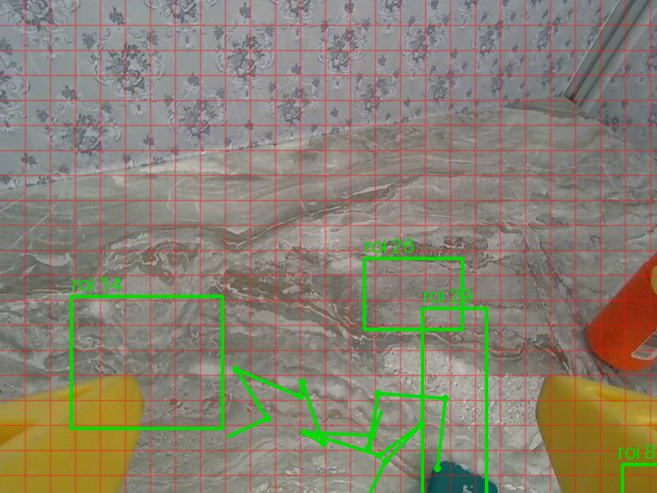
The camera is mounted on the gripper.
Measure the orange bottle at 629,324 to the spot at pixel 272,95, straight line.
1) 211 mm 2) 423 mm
2)
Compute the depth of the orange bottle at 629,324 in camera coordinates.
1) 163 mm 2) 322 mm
2)
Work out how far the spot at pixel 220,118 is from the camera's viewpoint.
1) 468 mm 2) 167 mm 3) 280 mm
1)
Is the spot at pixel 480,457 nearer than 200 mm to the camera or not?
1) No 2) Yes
1)
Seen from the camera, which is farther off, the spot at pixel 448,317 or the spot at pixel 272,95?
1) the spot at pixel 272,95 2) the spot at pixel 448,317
1)
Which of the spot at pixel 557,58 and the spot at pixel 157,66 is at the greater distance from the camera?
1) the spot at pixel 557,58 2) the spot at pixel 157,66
1)
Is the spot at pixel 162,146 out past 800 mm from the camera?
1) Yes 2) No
2)
